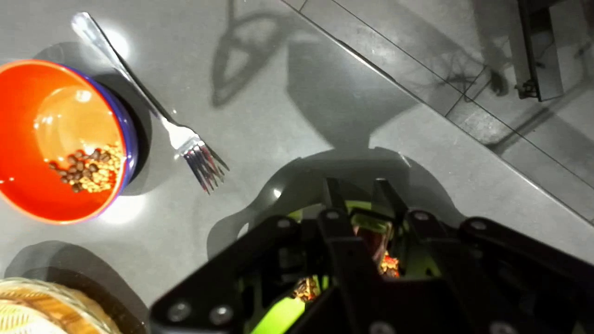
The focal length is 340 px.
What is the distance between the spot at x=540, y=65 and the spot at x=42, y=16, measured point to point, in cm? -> 119.8 cm or so.
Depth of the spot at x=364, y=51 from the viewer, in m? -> 1.139 m, roughly.
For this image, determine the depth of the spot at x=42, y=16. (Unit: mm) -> Looks like 315 mm.
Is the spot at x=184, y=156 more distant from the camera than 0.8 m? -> no
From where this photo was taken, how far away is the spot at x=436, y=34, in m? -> I'd estimate 1.099 m.
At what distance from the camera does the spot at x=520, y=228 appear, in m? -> Around 0.296 m.
